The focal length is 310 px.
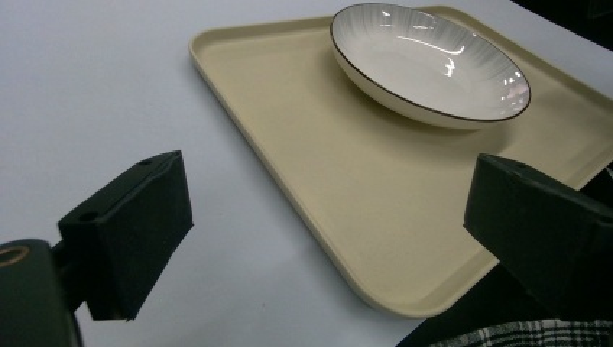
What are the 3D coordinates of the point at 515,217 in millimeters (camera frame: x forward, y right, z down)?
(79, 53, 11)

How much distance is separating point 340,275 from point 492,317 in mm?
84

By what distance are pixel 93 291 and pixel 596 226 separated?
3.98 inches

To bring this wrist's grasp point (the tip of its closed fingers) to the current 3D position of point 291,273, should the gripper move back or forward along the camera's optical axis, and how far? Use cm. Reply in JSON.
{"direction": "forward", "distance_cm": 4.7}

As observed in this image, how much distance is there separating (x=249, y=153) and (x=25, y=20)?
218 millimetres

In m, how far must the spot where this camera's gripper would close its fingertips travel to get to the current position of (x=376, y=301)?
0.07

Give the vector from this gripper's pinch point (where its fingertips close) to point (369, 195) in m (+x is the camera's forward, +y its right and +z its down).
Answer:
(0.088, 0.030, 0.012)

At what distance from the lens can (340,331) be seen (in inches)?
5.73

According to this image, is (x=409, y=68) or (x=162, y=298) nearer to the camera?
(x=162, y=298)

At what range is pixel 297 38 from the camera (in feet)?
1.02

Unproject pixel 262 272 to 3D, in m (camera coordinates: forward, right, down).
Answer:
(0.156, -0.022, 0.049)

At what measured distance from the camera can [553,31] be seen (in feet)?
1.60

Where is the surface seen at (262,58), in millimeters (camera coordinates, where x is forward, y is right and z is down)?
(278, -39, -102)

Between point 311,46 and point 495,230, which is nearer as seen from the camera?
point 495,230

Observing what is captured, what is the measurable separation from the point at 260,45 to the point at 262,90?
0.07 meters

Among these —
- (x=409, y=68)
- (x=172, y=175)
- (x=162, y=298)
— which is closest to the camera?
(x=172, y=175)

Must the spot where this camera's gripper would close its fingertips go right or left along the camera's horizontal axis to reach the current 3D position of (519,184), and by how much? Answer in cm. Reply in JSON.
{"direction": "right", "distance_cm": 4.3}

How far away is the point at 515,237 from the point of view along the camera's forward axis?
0.259 ft

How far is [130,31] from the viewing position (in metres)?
0.27

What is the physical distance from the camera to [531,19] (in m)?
0.51

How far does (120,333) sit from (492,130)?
0.983 ft

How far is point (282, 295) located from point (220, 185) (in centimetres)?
7.3

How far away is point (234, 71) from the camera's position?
0.848 ft

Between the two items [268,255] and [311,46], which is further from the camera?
[311,46]

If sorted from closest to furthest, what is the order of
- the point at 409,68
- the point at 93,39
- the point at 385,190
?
the point at 385,190 → the point at 93,39 → the point at 409,68

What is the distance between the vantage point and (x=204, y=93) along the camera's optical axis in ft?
0.77

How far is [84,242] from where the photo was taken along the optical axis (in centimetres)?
6.0
